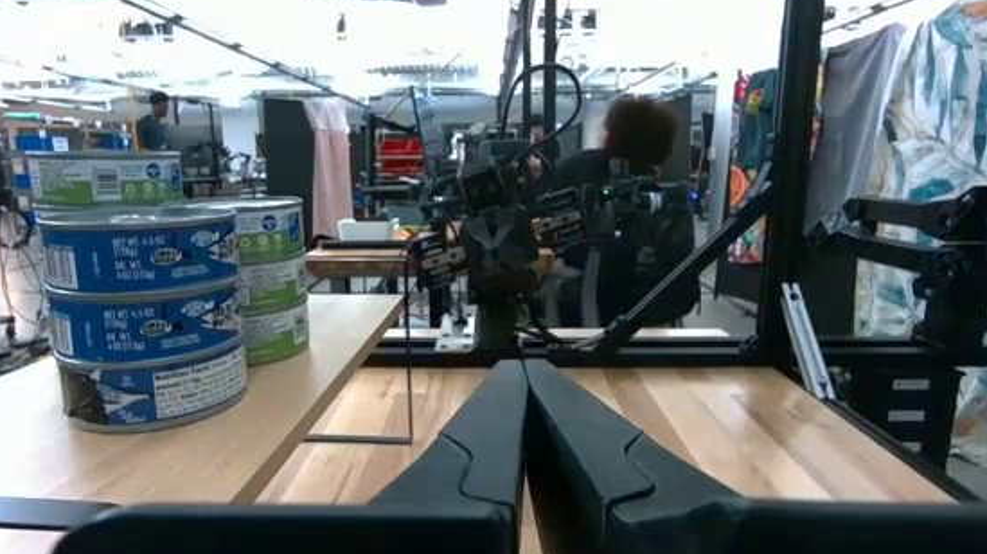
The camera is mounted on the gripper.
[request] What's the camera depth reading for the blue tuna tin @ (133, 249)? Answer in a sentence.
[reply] The blue tuna tin @ (133, 249) appears at a camera distance of 247 mm.
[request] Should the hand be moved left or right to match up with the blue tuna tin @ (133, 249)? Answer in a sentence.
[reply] The blue tuna tin @ (133, 249) is positioned to the gripper's left.
